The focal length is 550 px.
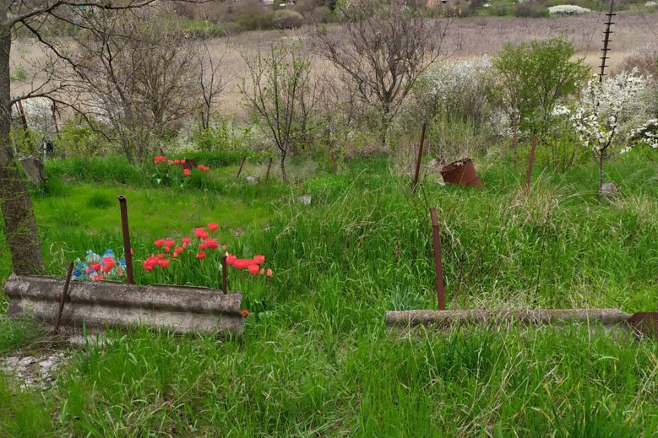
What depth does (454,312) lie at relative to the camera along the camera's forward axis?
331cm

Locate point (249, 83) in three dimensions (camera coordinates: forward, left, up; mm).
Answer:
(22116, 3192, 5432)

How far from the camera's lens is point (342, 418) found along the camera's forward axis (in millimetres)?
2799

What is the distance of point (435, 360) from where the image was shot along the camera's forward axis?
294 cm

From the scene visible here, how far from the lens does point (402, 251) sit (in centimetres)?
473

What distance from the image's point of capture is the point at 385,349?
123 inches

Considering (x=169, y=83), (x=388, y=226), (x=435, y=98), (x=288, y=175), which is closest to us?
(x=388, y=226)

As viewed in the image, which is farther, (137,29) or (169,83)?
(169,83)

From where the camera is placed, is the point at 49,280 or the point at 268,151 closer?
the point at 49,280

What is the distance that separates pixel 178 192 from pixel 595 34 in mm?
30968

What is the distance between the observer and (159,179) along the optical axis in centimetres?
741

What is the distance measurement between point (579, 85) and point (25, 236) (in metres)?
15.0

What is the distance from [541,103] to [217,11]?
8.74m

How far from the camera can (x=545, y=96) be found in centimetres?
1437

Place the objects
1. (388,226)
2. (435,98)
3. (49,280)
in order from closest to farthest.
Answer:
(49,280), (388,226), (435,98)

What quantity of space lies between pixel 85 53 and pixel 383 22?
7027mm

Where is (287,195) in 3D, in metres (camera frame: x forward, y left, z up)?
(6.98, 0.52, 0.30)

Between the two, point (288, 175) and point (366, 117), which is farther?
point (366, 117)

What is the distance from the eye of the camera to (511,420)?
2.48 metres

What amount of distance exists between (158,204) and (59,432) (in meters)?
4.21

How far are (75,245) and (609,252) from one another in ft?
15.7

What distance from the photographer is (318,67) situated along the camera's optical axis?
56.4 feet

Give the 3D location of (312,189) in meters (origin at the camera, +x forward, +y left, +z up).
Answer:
(7.12, 0.21, 0.38)
